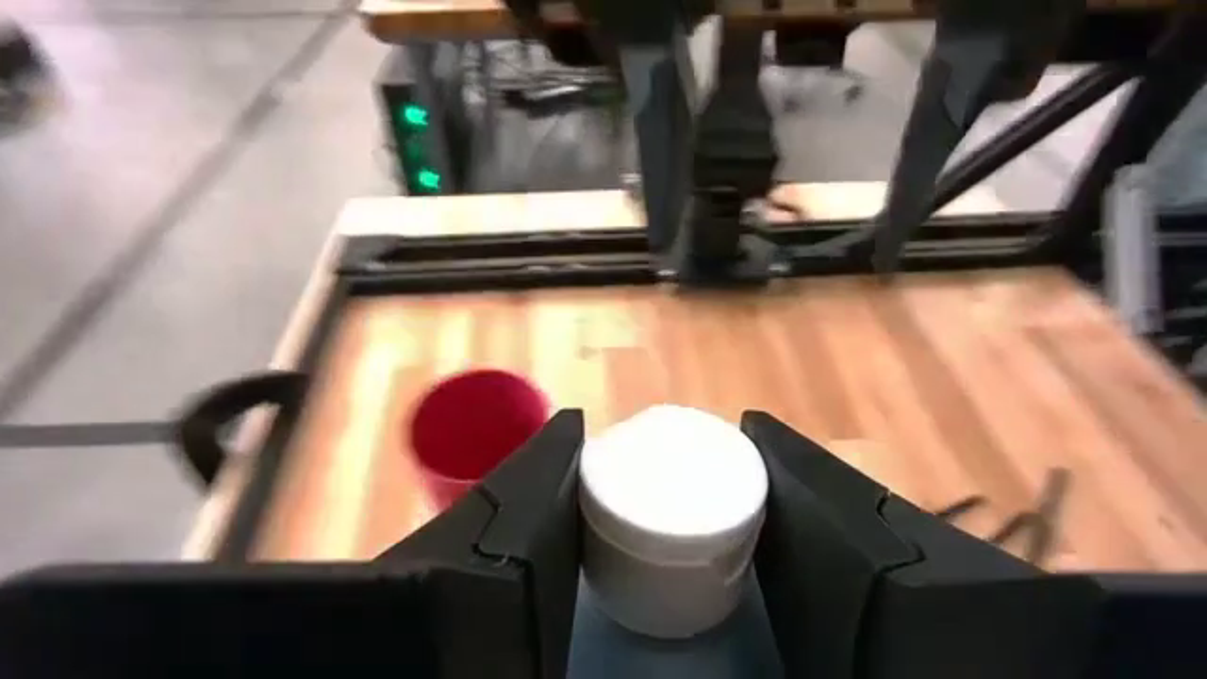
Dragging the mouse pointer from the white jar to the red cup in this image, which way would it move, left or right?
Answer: left
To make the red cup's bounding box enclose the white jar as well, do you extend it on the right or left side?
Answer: right
